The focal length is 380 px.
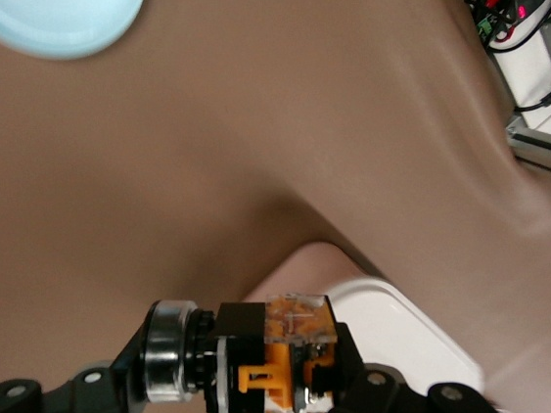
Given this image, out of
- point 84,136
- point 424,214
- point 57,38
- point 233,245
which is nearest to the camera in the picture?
point 57,38

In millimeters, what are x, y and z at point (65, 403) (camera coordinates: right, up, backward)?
(-59, -56, -105)

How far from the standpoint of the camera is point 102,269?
1.561ft

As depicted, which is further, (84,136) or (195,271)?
(195,271)

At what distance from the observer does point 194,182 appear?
461 mm

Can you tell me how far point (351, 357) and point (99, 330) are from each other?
0.48m

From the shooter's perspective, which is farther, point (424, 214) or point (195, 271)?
point (424, 214)

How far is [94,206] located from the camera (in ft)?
1.45

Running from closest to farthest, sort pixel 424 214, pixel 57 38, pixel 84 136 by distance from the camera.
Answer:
pixel 57 38
pixel 84 136
pixel 424 214

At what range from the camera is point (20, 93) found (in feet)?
1.24

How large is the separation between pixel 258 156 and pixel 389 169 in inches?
7.26

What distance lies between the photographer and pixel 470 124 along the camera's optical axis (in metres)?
0.53

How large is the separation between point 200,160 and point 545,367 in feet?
2.78

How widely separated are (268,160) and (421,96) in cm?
21.5

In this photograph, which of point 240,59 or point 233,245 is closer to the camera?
point 240,59

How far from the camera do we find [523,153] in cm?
53.3

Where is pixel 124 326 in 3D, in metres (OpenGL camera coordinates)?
(-0.208, -0.165, -0.517)

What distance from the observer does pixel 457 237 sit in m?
0.60

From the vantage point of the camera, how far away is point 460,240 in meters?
0.60

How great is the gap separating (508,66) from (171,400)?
578 mm

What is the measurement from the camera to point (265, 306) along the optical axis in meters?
0.14

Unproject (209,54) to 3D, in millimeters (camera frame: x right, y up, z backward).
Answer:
(-71, 165, -409)

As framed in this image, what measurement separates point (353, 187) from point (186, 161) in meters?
0.23
